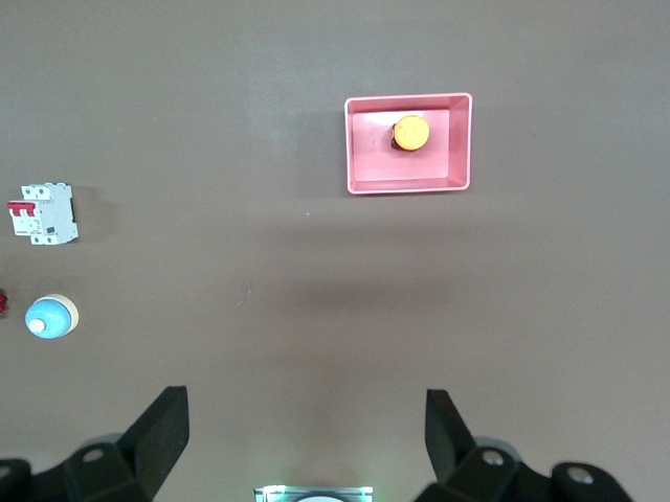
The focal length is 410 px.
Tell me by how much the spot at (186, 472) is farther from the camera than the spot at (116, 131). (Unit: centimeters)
13.4 centimeters
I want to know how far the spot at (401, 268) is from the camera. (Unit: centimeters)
57.4 centimeters
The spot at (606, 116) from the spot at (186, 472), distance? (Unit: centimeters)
82.3 centimeters
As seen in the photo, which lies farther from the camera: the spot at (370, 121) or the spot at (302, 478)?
the spot at (302, 478)
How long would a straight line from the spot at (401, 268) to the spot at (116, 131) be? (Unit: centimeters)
42.9 centimeters
